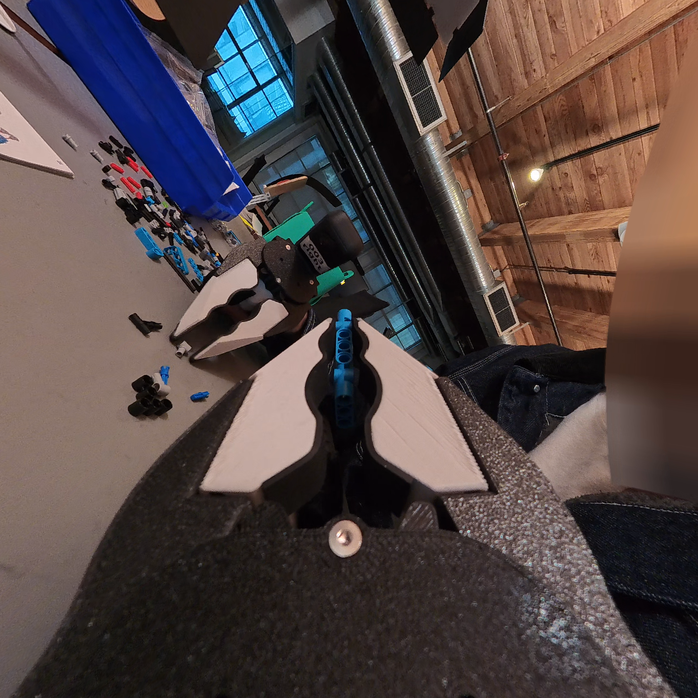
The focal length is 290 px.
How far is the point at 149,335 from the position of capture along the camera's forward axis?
0.704 ft

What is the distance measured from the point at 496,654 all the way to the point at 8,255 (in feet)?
0.772

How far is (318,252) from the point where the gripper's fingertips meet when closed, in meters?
0.173

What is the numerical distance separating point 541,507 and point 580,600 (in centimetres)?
1.5

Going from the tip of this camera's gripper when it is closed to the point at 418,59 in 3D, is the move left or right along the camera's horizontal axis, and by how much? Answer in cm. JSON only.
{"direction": "right", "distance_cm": 17.2}

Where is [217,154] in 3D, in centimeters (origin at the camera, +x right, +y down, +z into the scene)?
(-19.4, -28.8, 43.3)

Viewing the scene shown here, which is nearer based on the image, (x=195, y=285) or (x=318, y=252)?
(x=318, y=252)

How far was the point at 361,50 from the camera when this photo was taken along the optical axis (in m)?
3.966

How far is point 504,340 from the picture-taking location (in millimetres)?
4063

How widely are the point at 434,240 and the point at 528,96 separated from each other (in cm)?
233.2

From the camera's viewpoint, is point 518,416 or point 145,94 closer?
point 518,416

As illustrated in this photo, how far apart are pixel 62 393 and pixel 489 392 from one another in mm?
405

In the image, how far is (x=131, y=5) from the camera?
0.453m

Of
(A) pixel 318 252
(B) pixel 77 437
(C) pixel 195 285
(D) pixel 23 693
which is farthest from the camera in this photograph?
(C) pixel 195 285

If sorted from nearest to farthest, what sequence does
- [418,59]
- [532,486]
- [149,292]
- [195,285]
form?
[532,486] < [149,292] < [195,285] < [418,59]

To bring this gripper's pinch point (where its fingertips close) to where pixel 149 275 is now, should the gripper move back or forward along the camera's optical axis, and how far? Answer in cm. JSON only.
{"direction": "forward", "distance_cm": 10.8}

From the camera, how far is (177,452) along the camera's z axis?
0.232ft

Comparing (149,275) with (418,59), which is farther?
(418,59)

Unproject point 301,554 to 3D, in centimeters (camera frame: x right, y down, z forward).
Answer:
(-0.8, 3.5, 4.9)

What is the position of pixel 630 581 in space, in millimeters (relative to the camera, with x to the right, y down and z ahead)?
(190, 157, 197)

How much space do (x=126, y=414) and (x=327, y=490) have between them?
0.625 feet

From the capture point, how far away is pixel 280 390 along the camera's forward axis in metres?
0.089

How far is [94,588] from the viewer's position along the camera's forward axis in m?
0.049

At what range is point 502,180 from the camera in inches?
139.30

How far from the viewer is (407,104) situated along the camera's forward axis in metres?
3.076

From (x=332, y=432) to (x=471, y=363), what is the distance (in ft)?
0.756

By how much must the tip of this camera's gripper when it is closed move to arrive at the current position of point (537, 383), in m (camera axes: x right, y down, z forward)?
(0.224, 0.055, 0.196)
